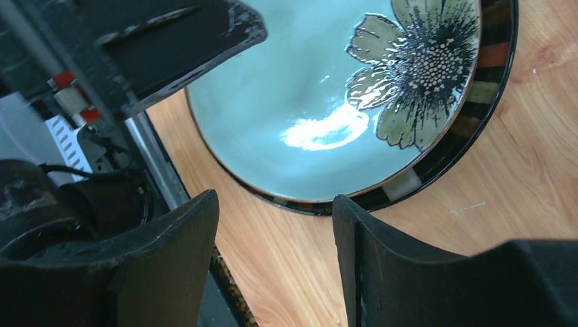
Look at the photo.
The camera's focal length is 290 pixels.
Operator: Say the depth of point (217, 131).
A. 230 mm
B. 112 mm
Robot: A
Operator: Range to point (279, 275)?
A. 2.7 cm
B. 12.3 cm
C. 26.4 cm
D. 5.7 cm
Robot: C
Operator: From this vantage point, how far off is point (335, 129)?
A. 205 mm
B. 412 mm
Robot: A
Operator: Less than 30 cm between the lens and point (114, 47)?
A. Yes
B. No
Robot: A
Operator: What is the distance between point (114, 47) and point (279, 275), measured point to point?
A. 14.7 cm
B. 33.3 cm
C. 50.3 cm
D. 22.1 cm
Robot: D
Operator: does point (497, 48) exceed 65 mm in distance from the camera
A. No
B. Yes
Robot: B
